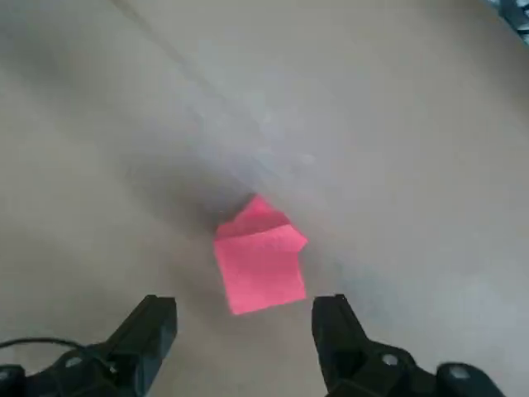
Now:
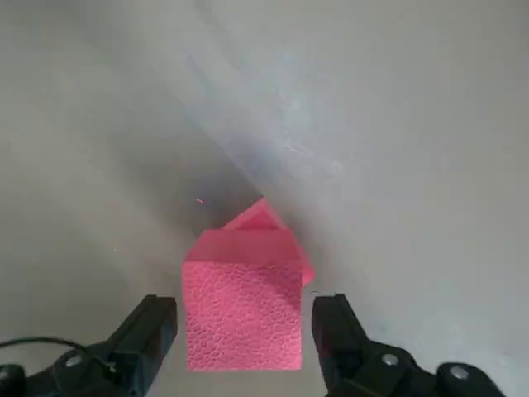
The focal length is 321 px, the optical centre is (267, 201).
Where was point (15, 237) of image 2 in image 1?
[71, 264]
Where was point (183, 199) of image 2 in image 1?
[197, 208]
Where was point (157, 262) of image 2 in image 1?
[185, 261]
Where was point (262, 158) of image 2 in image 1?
[250, 165]
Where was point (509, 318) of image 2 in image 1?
[463, 249]
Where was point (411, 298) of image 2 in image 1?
[386, 250]
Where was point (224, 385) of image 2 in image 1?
[256, 349]
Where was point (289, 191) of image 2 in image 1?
[276, 186]
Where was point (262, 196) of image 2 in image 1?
[255, 193]
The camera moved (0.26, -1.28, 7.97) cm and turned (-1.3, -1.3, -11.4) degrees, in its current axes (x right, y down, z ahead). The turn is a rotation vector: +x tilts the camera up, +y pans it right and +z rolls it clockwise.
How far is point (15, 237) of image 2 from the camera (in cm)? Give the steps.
Same point in image 1: (71, 264)
Lens distortion: small
Without the rotation = (71, 264) rotated by (1.3, 1.3, 11.4) degrees = (74, 217)
Disparity in x = 74 - 15 = 59 px
Pixels from centre = 74 - 267 = -193 px
Depth = (focal length * move right - pixels from centre * move ahead) / disparity = (321 * 0.26 - (-193) * 7.97) / 59 = (83.46 - (-1538.21)) / 59 = 1621.67 / 59 = 27.5 cm
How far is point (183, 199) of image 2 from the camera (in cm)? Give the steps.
Same point in image 1: (197, 208)
Lens distortion: small
Without the rotation = (197, 208) rotated by (1.3, 1.3, 11.4) degrees = (205, 188)
Disparity in x = 205 - 183 = 22 px
Pixels from centre = 205 - 267 = -62 px
Depth = (focal length * move right - pixels from centre * move ahead) / disparity = (321 * 0.26 - (-62) * 7.97) / 22 = (83.46 - (-494.14)) / 22 = 577.6 / 22 = 26.3 cm
